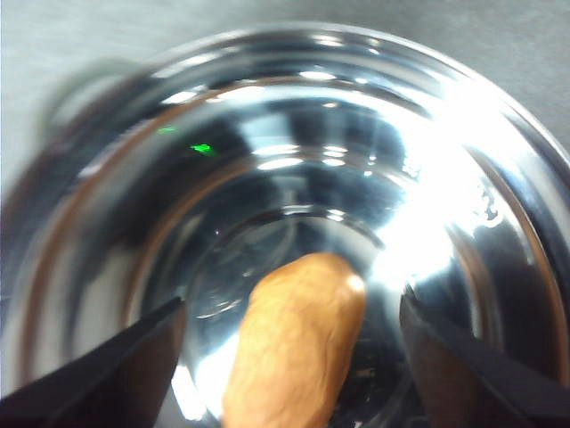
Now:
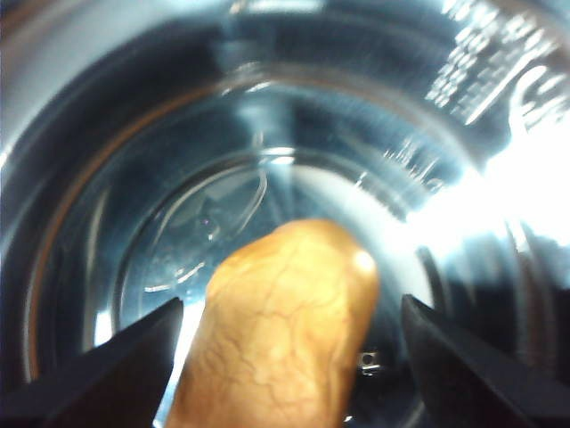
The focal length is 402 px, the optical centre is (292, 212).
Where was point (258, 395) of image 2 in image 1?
[280, 360]
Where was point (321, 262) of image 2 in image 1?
[323, 278]
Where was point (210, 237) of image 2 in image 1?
[249, 269]
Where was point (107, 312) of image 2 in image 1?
hidden
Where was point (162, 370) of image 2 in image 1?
on the gripper
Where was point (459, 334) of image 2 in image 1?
on the gripper
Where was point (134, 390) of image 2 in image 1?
on the gripper
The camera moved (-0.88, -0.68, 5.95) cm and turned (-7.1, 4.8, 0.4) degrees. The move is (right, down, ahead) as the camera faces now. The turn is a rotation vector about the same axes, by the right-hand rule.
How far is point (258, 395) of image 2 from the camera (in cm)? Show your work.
In image 1: (280, 360)
Lens distortion: small
Corrected for the turn = (280, 360) rotated by (7.1, -4.8, -0.4) degrees = (248, 306)
Shift in y = 306 - 395 = -89 px
Pixels from centre = 306 - 212 = 94 px
Depth = (focal length * move down - pixels from centre * move ahead) / shift = (402 * (-0.68) - 94 * 5.95) / (-89) = (-273.36 - 559.3) / (-89) = -832.66 / (-89) = 9.4 cm
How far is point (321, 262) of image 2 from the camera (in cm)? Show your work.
In image 1: (323, 278)
Lens distortion: small
Corrected for the turn = (323, 278) rotated by (7.1, -4.8, -0.4) degrees = (289, 227)
Shift in y = 227 - 262 = -35 px
Pixels from centre = 227 - 212 = 15 px
Depth = (focal length * move down - pixels from centre * move ahead) / shift = (402 * (-0.68) - 15 * 5.95) / (-35) = (-273.36 - 89.25) / (-35) = -362.61 / (-35) = 10.4 cm
